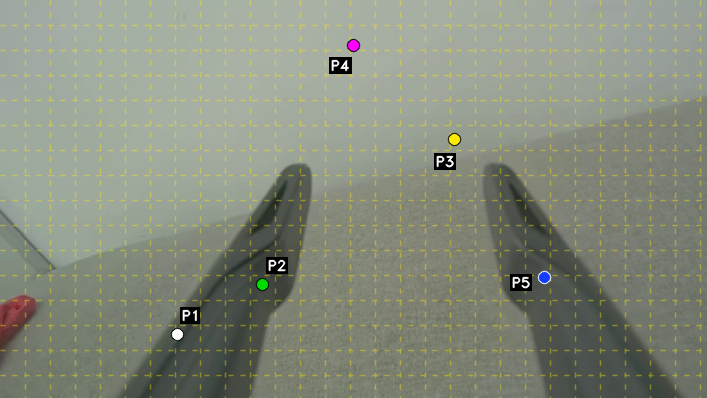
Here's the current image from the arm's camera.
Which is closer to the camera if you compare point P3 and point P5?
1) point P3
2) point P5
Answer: 2) point P5
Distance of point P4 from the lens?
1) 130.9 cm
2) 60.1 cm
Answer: 2) 60.1 cm
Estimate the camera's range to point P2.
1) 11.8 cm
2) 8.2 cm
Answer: 2) 8.2 cm
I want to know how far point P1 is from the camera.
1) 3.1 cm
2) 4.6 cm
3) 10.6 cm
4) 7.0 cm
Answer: 4) 7.0 cm
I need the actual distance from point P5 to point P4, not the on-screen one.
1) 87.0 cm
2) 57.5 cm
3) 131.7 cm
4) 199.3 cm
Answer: 2) 57.5 cm
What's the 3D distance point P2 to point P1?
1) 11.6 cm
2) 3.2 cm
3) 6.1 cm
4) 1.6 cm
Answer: 4) 1.6 cm
